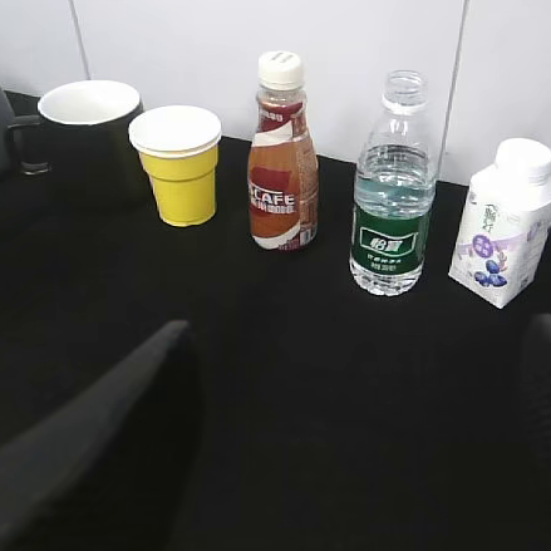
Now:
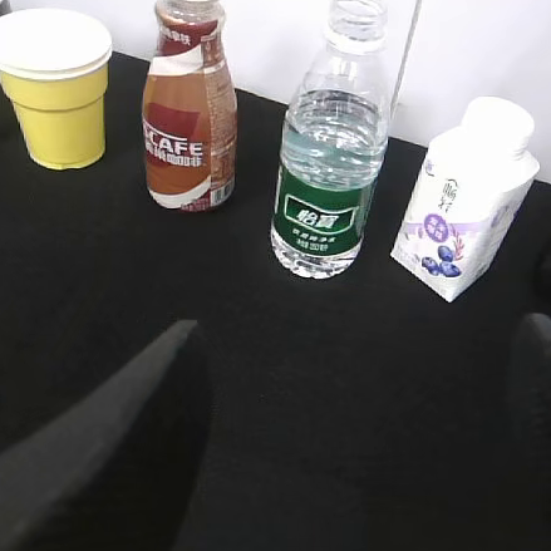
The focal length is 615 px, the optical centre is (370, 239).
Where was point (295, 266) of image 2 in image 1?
[371, 286]
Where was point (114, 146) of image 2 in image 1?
[223, 207]
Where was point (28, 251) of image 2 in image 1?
[168, 287]
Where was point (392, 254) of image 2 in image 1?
[449, 273]
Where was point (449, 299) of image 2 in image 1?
[500, 306]
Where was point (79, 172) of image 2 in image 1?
[198, 227]
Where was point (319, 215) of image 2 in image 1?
[387, 241]
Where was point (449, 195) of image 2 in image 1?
[490, 217]
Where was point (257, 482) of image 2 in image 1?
[355, 444]
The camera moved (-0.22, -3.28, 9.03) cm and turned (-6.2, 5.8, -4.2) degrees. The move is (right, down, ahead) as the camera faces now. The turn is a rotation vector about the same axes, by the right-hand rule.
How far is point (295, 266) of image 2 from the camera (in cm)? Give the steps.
Same point in image 1: (371, 286)
Lens distortion: small
With the camera's turn undone = (371, 286) rotated by (6.2, -5.8, 4.2) degrees = (308, 217)
Disparity in y = 217 - 266 = -49 px
Pixels from centre = 217 - 239 = -22 px
Depth = (focal length * move down - pixels from centre * move ahead) / disparity = (615 * (-3.28) - (-22) * 9.03) / (-49) = (-2017.2 - (-198.66)) / (-49) = -1818.54 / (-49) = 37.1 cm
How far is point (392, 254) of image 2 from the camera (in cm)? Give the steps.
Same point in image 1: (449, 273)
Lens distortion: small
With the camera's turn undone = (449, 273) rotated by (6.2, -5.8, 4.2) degrees = (386, 210)
Disparity in y = 210 - 254 = -44 px
Pixels from centre = 210 - 239 = -29 px
Depth = (focal length * move down - pixels from centre * move ahead) / disparity = (615 * (-3.28) - (-29) * 9.03) / (-44) = (-2017.2 - (-261.87)) / (-44) = -1755.33 / (-44) = 39.9 cm
